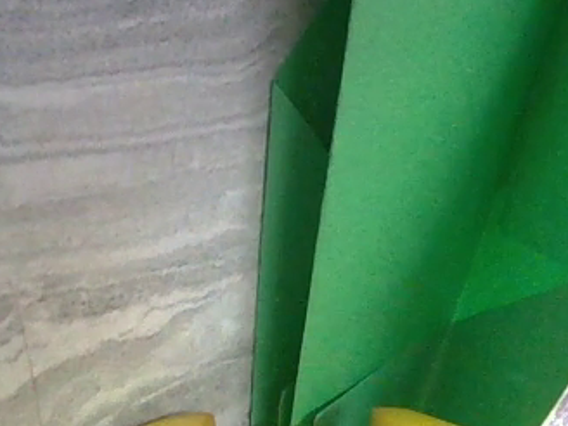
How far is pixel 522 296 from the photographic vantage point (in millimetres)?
98

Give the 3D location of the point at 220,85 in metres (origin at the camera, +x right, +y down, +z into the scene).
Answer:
(-0.007, -0.015, 0.080)

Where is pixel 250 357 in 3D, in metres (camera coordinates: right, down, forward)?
(-0.005, 0.021, 0.099)

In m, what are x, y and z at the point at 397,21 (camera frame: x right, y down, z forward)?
(0.013, -0.022, 0.078)

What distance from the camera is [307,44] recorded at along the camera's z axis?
0.290 feet

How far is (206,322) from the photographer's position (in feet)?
0.296

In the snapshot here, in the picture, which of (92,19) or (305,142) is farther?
(305,142)

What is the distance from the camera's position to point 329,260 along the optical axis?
89 millimetres

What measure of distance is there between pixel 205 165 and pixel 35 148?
22mm

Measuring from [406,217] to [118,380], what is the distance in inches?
1.68

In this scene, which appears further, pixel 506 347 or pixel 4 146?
pixel 506 347

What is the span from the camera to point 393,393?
0.108m

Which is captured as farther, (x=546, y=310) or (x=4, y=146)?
(x=546, y=310)

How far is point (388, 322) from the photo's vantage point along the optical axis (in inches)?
3.96

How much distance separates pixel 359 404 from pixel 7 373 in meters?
0.054

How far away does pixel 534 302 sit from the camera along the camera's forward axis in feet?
0.316

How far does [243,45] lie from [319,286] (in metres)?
0.032

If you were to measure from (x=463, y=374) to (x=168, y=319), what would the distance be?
48 mm

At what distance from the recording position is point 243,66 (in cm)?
8.2

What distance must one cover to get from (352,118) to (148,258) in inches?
1.15

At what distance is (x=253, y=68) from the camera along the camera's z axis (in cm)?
8.3
